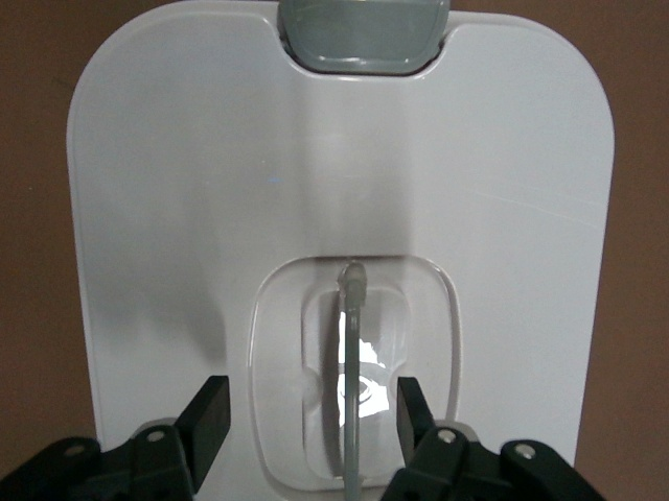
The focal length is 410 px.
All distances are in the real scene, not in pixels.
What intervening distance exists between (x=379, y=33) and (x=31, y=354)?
34.9 cm

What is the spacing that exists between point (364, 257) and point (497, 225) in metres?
0.061

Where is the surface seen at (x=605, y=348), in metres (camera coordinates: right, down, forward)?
(0.249, 0.087, 0.373)

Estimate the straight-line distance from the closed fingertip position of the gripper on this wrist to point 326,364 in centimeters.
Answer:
2.5

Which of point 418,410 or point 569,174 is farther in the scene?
point 569,174

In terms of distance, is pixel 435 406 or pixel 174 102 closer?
pixel 174 102

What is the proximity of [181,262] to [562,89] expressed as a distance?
176mm

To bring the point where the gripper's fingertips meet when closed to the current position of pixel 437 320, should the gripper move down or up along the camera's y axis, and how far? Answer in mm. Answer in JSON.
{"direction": "up", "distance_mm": 32}

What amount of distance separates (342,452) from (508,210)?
5.43 inches

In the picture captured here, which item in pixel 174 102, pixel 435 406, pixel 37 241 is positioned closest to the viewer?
pixel 174 102

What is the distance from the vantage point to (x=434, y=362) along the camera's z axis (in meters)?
0.191

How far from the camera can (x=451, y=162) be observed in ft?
0.559

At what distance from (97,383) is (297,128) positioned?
0.140m

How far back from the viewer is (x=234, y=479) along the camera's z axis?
7.64 inches

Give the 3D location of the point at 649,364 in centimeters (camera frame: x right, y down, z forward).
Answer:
(29.7, 10.5, 38.3)

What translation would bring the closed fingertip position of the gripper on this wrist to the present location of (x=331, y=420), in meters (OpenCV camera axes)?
(0.008, 0.016, 0.028)

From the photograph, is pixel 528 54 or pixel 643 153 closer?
pixel 528 54

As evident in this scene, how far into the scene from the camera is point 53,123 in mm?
290

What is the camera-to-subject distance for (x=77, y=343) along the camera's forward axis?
1.053ft

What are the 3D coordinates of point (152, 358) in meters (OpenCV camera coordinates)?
(-0.081, 0.045, 0.176)

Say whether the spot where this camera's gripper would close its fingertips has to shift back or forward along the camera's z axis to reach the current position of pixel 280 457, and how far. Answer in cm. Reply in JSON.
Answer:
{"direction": "forward", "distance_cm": 3.1}

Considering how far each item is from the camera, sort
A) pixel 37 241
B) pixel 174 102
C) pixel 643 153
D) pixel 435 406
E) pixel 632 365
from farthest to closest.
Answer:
pixel 632 365, pixel 643 153, pixel 37 241, pixel 435 406, pixel 174 102

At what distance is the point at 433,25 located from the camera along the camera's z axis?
155 millimetres

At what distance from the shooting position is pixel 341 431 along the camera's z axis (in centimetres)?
19.3

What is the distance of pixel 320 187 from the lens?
16.7 cm

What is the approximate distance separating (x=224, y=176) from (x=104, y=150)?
0.152ft

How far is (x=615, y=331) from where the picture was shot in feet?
1.219
